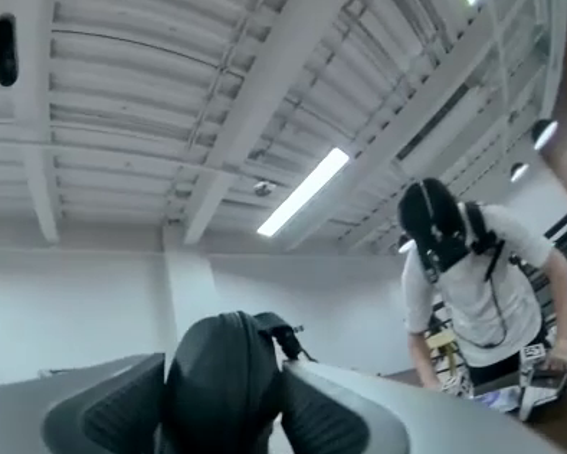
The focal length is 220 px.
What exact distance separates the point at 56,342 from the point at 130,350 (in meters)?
0.787

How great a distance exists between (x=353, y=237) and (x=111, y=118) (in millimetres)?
4831

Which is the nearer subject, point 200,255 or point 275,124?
point 275,124

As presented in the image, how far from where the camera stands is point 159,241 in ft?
8.092

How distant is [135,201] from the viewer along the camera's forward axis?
2066mm

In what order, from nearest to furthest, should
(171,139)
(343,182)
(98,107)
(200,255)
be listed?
(98,107), (171,139), (200,255), (343,182)

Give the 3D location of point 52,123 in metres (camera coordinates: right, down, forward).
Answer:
(-1.722, -0.895, 1.001)

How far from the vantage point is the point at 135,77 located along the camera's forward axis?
118.4cm

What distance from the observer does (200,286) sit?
2308 mm

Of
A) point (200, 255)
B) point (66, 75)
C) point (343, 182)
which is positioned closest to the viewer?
point (66, 75)

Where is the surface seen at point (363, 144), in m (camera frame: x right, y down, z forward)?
(1.084, -1.077, 2.869)

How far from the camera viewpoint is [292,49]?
1.253 meters

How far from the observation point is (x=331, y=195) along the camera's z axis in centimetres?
330.4

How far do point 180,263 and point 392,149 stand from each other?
2.949 meters

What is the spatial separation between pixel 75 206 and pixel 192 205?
1.366m

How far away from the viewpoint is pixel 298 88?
1.872 meters

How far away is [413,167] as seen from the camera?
3.073 m

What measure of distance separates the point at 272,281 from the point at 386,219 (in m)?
2.730

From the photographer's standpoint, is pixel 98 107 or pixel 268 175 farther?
pixel 268 175

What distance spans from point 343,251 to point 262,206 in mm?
2672

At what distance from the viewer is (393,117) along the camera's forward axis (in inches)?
104.37

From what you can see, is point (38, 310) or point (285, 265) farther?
point (285, 265)

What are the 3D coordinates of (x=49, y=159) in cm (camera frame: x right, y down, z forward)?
(-187.7, -63.7, 110.1)
